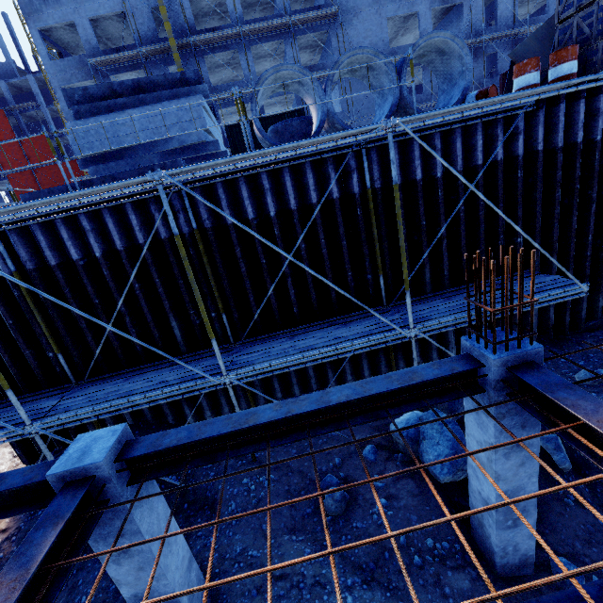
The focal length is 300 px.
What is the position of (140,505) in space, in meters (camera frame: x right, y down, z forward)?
(-1.95, 2.48, 3.66)

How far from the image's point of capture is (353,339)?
656 cm

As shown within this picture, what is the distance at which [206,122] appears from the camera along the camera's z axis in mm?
9062

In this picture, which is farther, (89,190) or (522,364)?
(89,190)

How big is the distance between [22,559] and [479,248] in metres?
9.32

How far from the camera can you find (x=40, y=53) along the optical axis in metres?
24.1

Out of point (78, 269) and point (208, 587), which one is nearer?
point (208, 587)

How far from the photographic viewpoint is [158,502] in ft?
13.3

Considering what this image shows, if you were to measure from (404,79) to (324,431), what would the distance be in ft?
25.2

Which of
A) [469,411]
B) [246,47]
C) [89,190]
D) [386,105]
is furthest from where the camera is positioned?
[246,47]

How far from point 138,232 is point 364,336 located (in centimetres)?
549

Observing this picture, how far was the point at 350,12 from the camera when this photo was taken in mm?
25547

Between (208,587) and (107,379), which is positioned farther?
(107,379)

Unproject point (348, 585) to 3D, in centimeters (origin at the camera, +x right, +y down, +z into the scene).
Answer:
(72, 438, 464)

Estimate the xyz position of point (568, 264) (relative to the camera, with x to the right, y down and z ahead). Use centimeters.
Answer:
(721, -100, 814)

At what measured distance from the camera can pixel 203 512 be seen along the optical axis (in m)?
6.42

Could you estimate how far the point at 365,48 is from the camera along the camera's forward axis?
21.6 ft

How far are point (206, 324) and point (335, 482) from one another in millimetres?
4062

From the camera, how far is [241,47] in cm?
2544

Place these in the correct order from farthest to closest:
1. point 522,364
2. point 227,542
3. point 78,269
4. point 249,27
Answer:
point 249,27
point 78,269
point 227,542
point 522,364

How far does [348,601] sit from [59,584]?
3.85 m

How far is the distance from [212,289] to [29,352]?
461cm

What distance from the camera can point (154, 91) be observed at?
9.41 m
